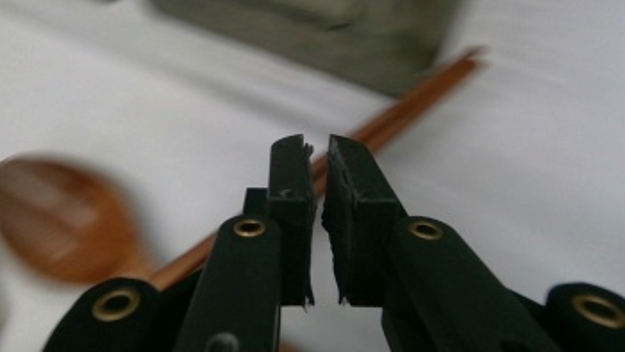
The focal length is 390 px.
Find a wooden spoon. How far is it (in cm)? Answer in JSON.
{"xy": [59, 213], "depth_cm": 14.0}
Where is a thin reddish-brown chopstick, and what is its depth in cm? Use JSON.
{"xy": [386, 125], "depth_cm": 14.2}
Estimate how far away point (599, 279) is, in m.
0.126
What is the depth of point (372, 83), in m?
0.164
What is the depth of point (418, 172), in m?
0.150
